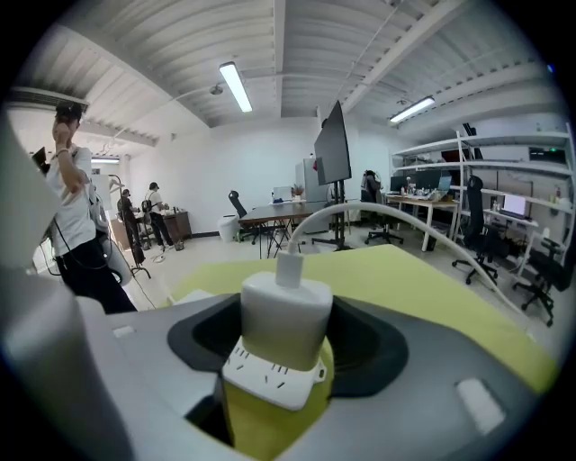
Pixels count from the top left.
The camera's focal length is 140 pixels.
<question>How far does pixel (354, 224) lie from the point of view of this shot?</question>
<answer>Approx. 313 centimetres.</answer>
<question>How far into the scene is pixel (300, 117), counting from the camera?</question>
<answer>Approx. 268 centimetres.</answer>
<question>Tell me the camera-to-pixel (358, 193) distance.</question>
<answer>Approx. 302 centimetres.</answer>
